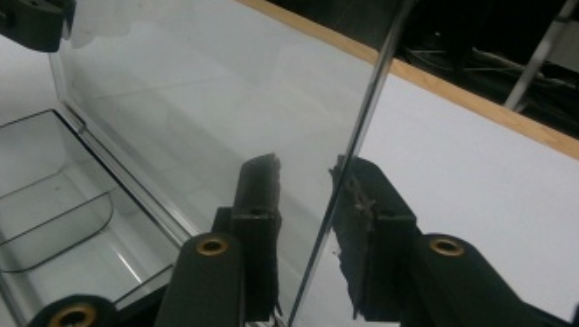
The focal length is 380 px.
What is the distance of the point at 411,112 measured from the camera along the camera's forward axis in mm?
336

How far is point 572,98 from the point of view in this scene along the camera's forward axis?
1.827 metres

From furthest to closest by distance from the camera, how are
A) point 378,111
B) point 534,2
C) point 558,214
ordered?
point 534,2 → point 378,111 → point 558,214

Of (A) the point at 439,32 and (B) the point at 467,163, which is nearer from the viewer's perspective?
(B) the point at 467,163

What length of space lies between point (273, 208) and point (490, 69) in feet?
6.878

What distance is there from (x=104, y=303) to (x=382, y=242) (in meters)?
0.052

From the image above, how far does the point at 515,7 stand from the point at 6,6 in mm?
1963

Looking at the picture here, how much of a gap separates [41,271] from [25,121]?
0.080 meters

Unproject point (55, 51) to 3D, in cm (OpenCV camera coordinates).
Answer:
(-11.5, -5.5, 18.0)

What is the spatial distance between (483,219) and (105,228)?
229mm

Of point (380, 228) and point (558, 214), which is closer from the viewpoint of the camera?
point (380, 228)

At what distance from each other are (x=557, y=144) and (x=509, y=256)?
0.610 ft

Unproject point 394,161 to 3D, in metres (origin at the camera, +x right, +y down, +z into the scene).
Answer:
(0.076, -0.001, 0.281)

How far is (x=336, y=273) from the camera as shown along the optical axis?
0.663ft

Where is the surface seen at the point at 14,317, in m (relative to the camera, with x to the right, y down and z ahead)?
(-0.120, 0.067, 0.157)

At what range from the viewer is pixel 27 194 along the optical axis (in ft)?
0.700

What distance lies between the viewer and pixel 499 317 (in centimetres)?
5.7

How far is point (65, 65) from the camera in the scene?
208 millimetres

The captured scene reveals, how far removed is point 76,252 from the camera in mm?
189

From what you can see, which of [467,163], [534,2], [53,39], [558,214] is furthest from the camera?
[534,2]

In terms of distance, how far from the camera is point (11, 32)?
0.171m

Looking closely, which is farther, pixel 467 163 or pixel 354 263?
pixel 467 163

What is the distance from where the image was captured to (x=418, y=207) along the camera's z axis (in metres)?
0.248
